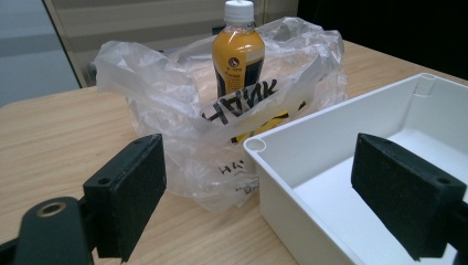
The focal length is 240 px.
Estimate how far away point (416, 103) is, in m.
0.322
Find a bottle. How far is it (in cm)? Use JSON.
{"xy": [237, 43], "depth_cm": 24.6}
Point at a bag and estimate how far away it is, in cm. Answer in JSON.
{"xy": [166, 82], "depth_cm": 21.8}
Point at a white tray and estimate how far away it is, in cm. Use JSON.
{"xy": [347, 223], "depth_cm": 22.4}
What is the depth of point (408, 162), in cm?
7.4
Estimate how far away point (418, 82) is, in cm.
31.1
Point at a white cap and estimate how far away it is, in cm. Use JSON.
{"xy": [241, 13], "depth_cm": 23.6}
